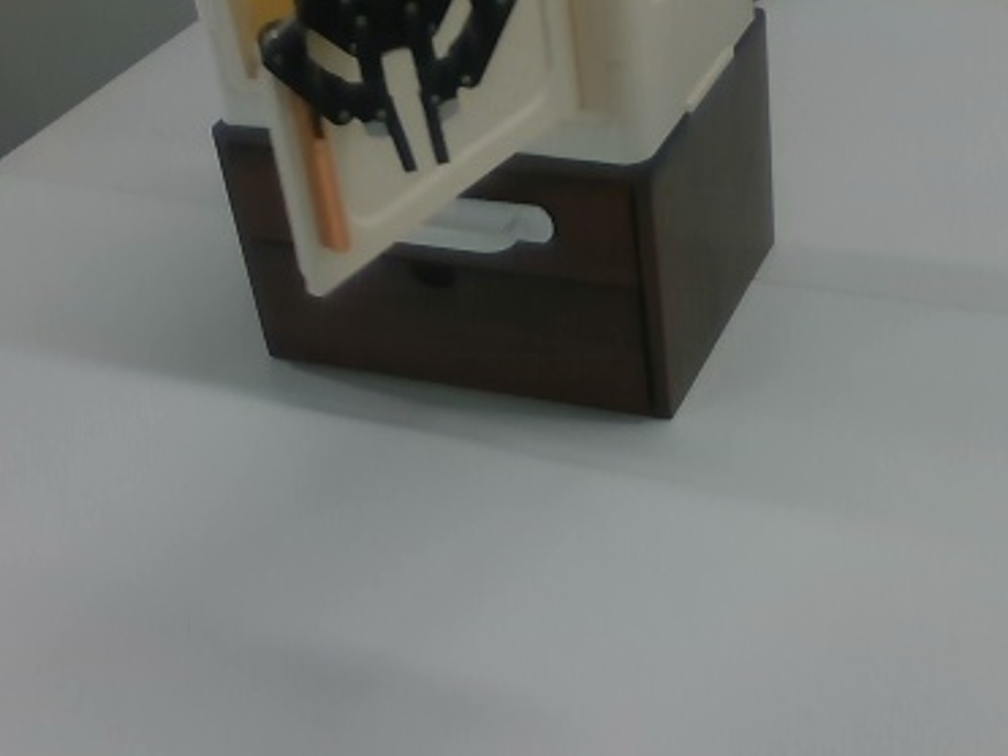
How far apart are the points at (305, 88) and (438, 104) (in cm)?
7.0
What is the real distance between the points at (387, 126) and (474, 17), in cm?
7.3
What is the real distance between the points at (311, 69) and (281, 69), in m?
0.016
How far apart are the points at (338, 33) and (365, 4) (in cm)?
2.1
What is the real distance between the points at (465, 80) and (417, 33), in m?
0.041
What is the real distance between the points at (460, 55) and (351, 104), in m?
0.063
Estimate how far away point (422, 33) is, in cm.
81.8
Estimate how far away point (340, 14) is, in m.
0.808
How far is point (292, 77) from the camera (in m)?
0.823
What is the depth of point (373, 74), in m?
0.827
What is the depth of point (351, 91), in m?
0.849
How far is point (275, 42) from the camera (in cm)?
81.7
